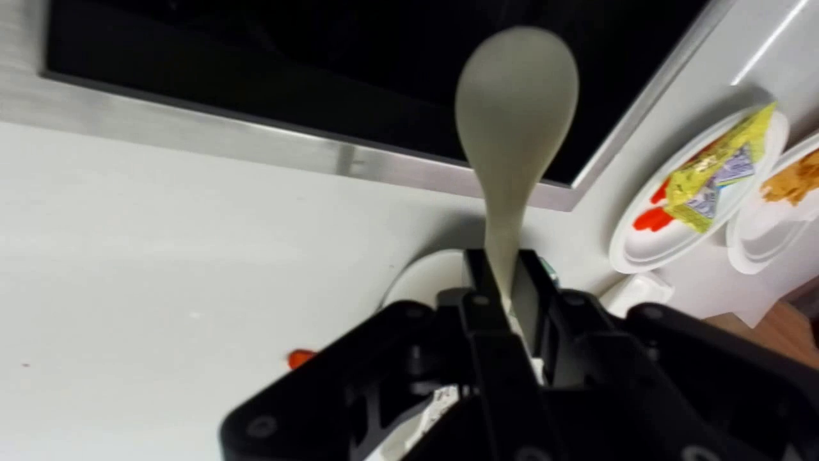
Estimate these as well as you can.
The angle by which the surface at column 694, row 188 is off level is 7°.
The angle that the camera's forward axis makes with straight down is 51°.
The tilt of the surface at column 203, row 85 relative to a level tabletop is 3°.
